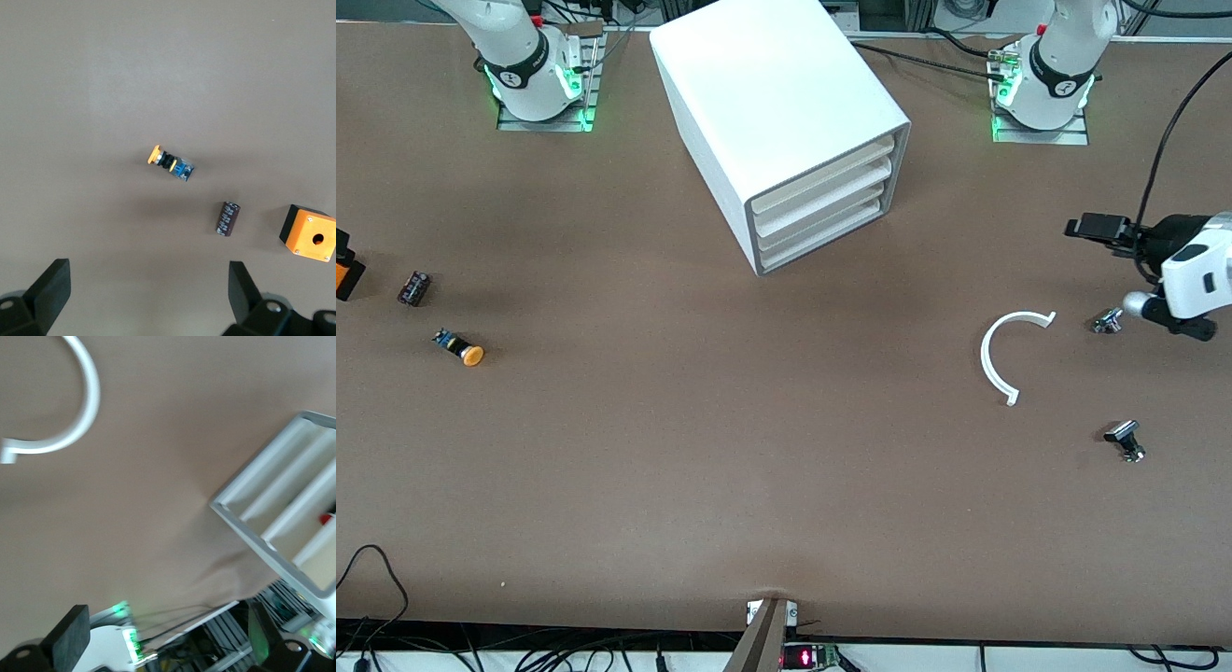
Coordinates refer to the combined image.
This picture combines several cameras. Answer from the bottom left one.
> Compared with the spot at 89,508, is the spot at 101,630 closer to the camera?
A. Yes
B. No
B.
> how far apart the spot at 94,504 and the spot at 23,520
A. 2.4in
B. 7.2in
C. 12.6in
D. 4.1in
D.
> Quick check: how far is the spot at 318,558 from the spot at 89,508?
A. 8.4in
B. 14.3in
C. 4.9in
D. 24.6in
B.
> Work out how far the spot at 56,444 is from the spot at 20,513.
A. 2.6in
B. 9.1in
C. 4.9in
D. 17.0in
C.
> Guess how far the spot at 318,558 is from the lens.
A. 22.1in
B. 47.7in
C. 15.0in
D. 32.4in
C.
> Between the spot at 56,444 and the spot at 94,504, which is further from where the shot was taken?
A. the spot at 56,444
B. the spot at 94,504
B.
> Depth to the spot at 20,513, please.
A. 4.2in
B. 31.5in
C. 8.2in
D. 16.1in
D.
